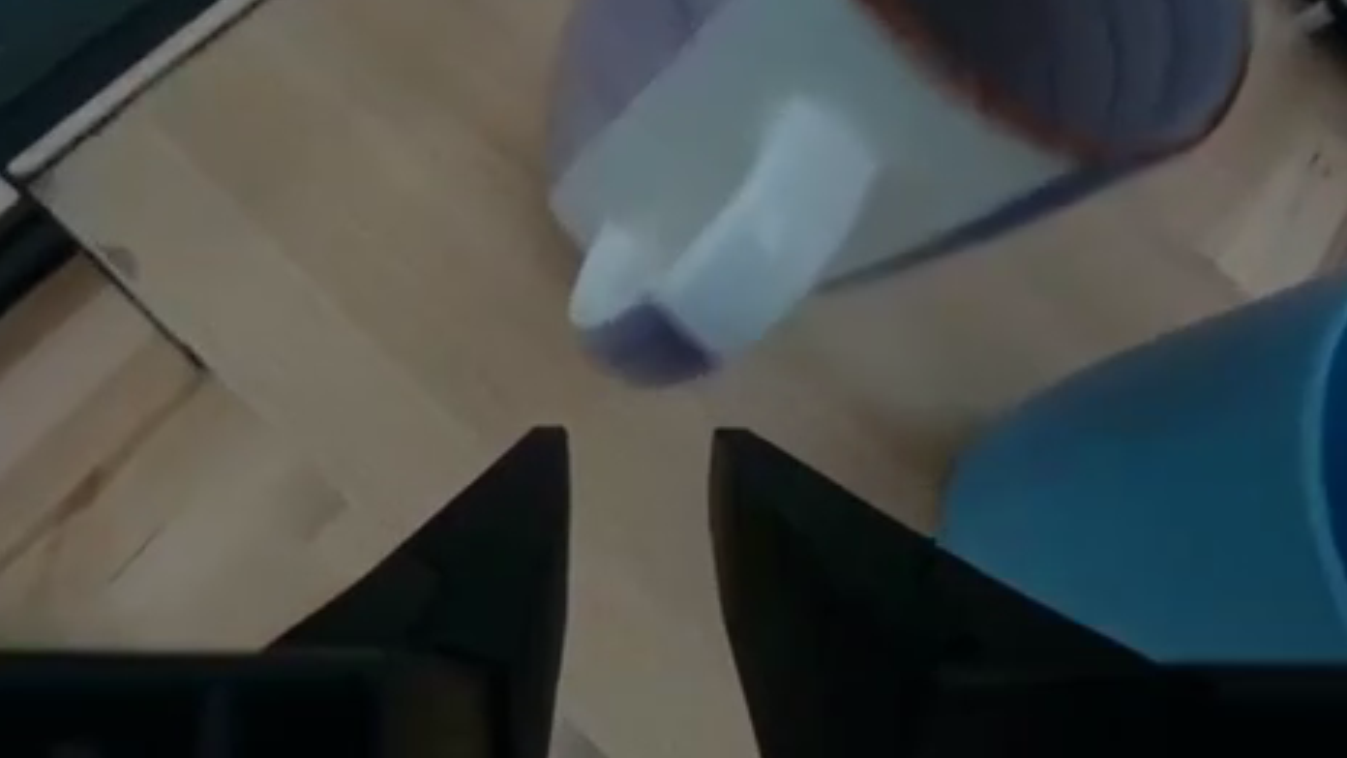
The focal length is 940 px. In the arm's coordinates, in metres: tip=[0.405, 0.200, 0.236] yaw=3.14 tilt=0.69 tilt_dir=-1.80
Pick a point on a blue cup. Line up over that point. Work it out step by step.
Blue cup: pixel (1223, 498)
Going straight down, the gripper lands at: (541, 549)
Error right in the picture ≈ 0.080 m
Error up in the picture ≈ 0.000 m
Picture right, in the arm's axes = (cos(yaw), sin(yaw)) = (cos(3.14), sin(3.14)) = (-1.000, 0.002)
Picture up, in the arm's axes = (-sin(yaw), cos(yaw)) = (-0.002, -1.000)
Move = error right * picture right + error up * picture up = 0.080 * (-1.000, 0.002) + 0.000 * (-0.002, -1.000) = (-0.080, 0.000) m
Goal = tip + move = (0.405, 0.200) + (-0.080, 0.000) = (0.325, 0.200) m
Distance to move = sqrt((-0.080)^2 + 0.000^2) = 0.080 m
Lined up to begin with (within 0.02 m)? 0.080 >= 0.02, so no
